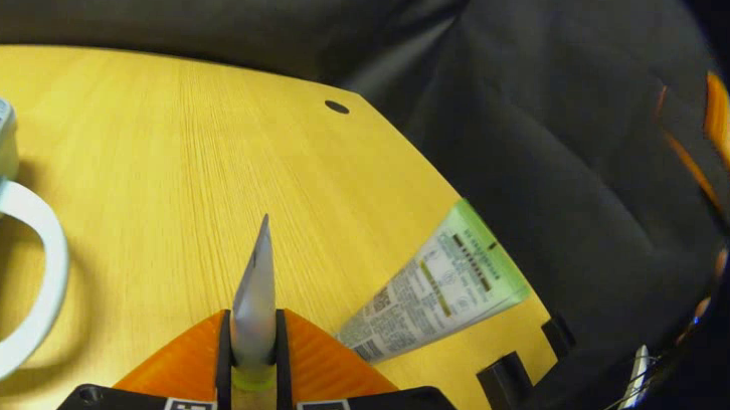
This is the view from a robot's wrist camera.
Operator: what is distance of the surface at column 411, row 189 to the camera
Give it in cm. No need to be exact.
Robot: 48
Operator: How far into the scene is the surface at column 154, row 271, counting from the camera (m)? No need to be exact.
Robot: 0.18
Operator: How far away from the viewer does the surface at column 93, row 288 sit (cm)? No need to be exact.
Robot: 14
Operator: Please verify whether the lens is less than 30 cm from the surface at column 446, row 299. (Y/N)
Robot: Y
